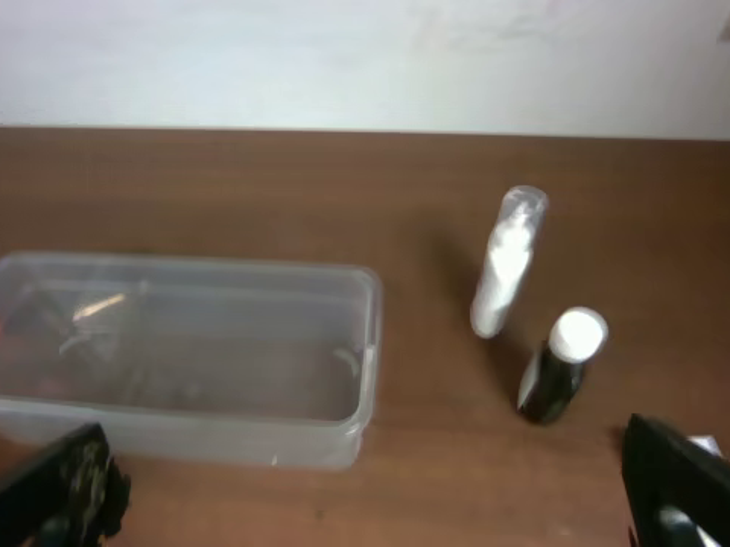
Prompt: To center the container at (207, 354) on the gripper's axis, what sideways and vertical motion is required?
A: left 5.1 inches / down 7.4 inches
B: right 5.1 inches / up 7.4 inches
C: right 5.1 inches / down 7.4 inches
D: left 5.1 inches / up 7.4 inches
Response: A

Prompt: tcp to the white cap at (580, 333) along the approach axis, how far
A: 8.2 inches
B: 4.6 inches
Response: A

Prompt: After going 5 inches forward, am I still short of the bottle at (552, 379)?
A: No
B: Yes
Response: B

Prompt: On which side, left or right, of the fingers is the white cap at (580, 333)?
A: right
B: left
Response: A

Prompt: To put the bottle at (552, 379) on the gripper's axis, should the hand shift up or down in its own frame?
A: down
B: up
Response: A

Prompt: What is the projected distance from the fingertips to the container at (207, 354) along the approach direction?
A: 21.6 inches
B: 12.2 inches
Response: B

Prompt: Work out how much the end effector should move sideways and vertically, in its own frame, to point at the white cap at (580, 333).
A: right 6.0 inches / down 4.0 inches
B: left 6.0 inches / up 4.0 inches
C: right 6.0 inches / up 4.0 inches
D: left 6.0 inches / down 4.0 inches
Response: A

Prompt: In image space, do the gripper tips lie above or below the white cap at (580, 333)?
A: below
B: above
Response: A

